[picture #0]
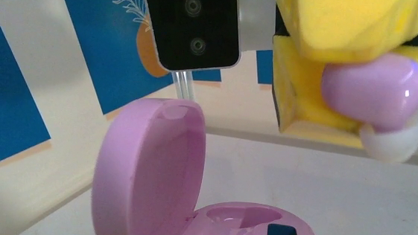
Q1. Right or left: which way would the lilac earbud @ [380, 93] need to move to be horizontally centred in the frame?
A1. left

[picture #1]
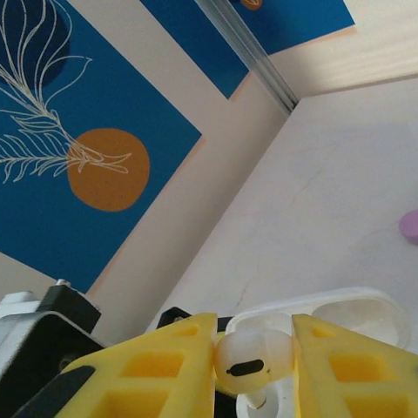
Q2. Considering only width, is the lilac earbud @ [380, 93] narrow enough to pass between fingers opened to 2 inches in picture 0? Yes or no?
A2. yes

